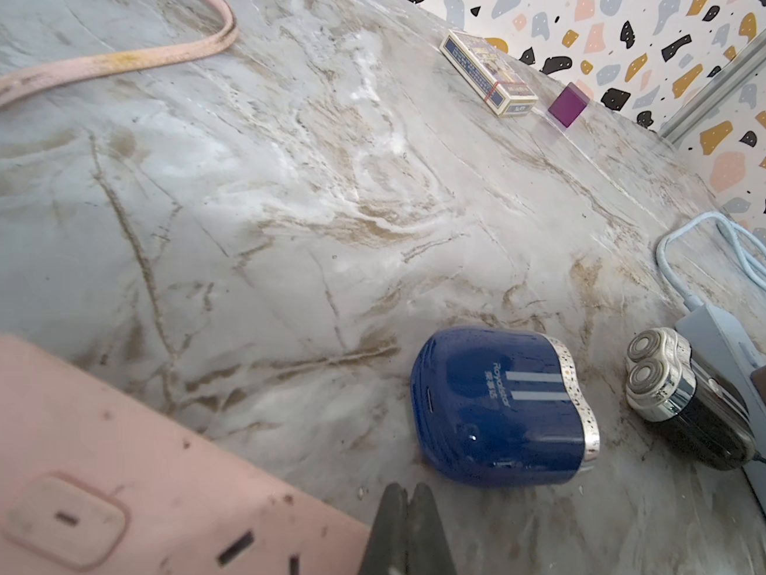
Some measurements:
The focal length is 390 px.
If the black shaver near 687,403 were pushed to the left in the image, would it end up nearer the photo's centre? Answer: yes
Should a rope on the pink power strip be pulled rightwards to centre it in the frame? Answer: yes
Camera's view: is rightward or leftward the way to push the blue shaver near 497,407 so it ends up touching the pink power strip? Answer: leftward
A vertical partition drawn in the image halfway between the black shaver near 687,403 and the blue shaver near 497,407 splits the picture in two. Which part holds the black shaver near 687,403: right or left? Answer: right
